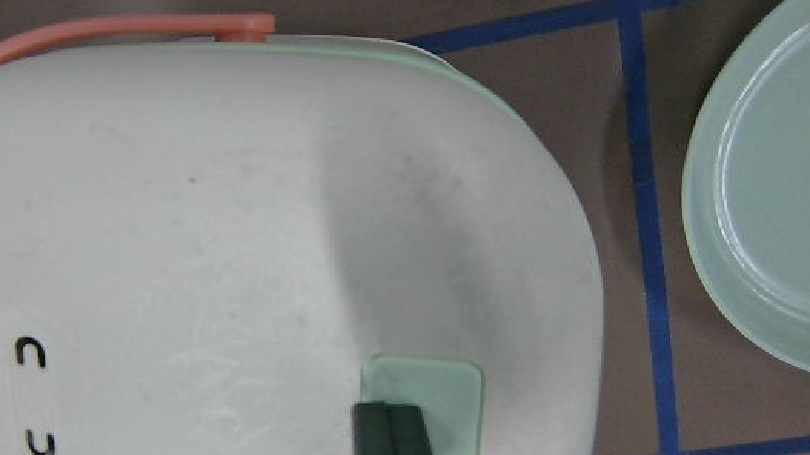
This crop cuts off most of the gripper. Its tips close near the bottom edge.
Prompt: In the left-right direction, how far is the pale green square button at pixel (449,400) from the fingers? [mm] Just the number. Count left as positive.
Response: -14

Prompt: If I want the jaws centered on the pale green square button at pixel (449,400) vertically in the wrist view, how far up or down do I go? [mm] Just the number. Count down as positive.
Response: -10

